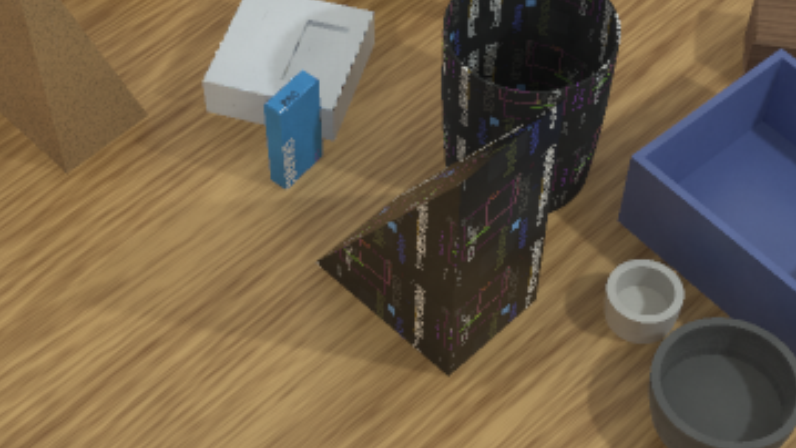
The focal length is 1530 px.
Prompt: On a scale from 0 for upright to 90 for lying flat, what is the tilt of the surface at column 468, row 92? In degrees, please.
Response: 1

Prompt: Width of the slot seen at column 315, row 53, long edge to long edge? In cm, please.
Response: 2.3

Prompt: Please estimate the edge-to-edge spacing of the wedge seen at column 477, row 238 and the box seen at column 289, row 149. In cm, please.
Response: 4.0

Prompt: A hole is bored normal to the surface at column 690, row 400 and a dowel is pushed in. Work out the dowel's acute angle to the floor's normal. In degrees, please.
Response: 0

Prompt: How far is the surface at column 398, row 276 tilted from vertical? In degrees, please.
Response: 0

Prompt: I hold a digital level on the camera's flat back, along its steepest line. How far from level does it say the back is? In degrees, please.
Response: 36

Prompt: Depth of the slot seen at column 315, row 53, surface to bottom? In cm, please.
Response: 0.4

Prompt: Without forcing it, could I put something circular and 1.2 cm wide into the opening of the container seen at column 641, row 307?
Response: Yes

